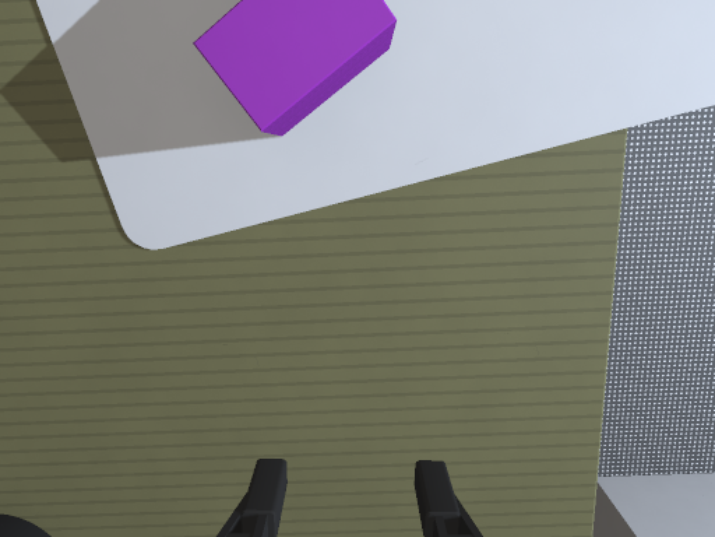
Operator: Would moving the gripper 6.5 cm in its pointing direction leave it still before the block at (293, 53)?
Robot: Yes.
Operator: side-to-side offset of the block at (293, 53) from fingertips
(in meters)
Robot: Left by 0.023 m.
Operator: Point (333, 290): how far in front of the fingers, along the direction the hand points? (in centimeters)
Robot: 14.5 cm.
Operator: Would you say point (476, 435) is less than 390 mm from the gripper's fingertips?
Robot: Yes.
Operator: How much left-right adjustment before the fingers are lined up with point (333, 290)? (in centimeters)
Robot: Left by 1.1 cm.
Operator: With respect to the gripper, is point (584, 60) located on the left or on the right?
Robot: Right.
